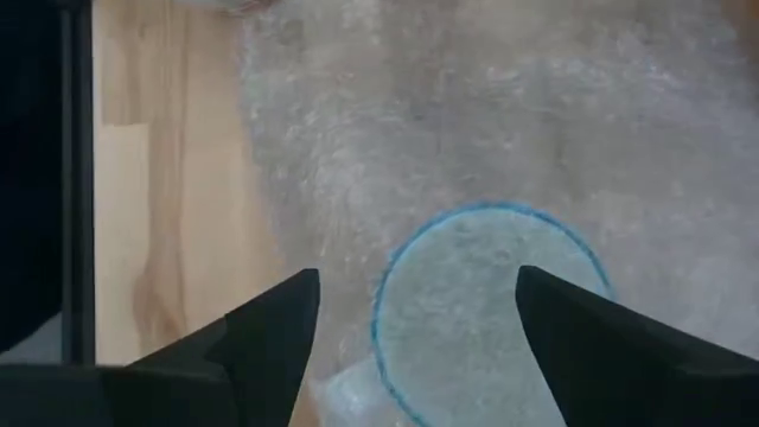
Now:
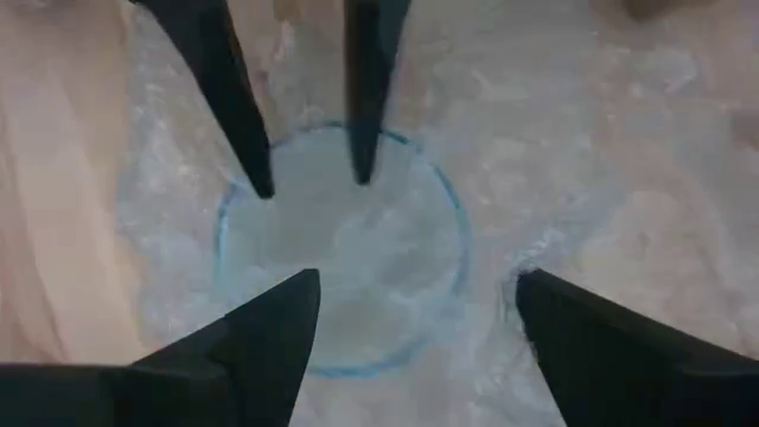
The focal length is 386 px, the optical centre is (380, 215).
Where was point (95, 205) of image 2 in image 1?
[239, 192]
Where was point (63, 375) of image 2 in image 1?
on the gripper
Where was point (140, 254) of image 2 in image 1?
[267, 246]
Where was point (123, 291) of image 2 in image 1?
[245, 275]
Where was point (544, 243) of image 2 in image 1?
hidden
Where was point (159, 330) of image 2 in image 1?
hidden
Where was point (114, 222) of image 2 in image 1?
[251, 211]
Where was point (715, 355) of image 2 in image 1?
on the gripper
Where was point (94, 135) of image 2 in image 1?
[252, 130]
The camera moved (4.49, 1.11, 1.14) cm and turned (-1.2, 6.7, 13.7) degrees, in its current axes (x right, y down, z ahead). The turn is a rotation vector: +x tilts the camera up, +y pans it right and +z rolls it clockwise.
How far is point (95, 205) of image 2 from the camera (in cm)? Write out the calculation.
In image 1: (239, 192)
Lens distortion: small
Without the rotation = (239, 192) rotated by (1.2, -6.7, -13.7) degrees = (183, 224)
Shift in x = 183 - 95 = 88 px
Pixels from centre = 183 - 380 = -197 px
Depth = (focal length * move right - pixels from centre * move ahead) / shift = (386 * 4.49 - (-197) * 1.14) / 88 = (1733.14 - (-224.58)) / 88 = 1957.72 / 88 = 22.2 cm
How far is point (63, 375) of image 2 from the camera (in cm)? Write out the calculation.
In image 1: it moves with the camera, so can't triangulate
Estimated depth ~ 3.4 cm
